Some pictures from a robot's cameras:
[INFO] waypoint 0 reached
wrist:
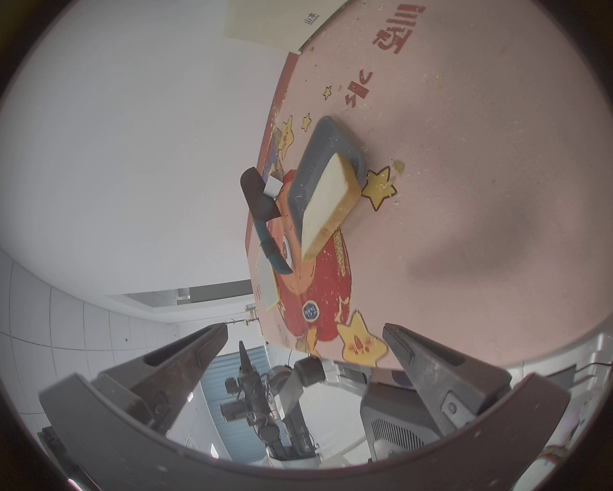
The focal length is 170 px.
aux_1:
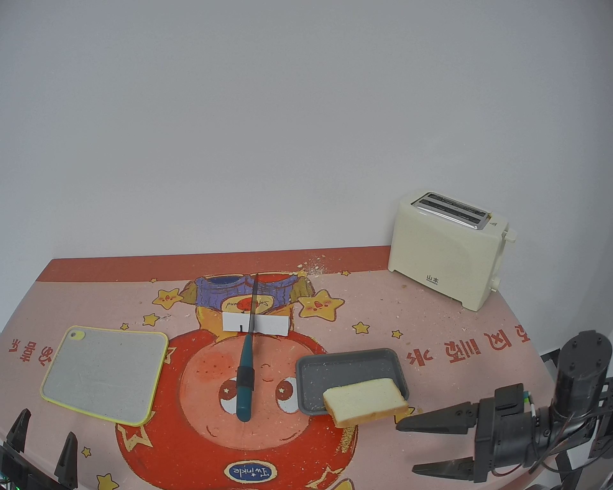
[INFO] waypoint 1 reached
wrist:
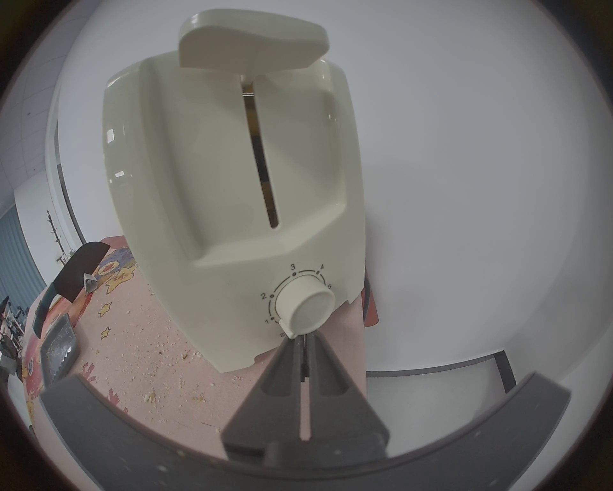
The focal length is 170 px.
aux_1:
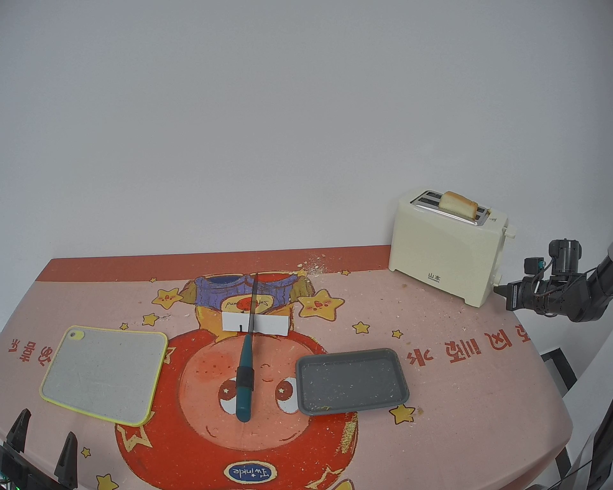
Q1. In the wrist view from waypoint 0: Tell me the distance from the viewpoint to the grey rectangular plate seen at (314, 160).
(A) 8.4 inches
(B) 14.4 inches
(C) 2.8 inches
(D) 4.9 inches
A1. (A)

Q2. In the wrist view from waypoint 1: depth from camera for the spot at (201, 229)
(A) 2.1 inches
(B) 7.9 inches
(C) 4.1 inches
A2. (A)

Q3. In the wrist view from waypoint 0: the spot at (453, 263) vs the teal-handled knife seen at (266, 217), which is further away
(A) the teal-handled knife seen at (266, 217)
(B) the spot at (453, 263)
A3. (A)

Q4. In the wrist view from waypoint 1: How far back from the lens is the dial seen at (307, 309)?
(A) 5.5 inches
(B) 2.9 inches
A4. (B)

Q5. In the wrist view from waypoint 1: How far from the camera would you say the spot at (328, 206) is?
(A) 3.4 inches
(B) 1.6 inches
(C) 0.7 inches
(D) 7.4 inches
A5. (A)

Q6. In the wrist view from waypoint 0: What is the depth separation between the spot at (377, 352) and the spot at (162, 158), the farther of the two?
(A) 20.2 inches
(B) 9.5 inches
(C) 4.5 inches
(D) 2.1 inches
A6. (B)

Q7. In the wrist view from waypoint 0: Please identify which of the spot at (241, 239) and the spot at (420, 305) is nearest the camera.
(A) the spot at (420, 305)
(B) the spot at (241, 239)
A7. (A)

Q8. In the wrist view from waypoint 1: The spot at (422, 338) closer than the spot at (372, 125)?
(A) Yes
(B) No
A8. (B)

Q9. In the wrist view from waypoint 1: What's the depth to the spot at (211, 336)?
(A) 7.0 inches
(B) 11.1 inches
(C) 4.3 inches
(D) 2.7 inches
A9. (D)

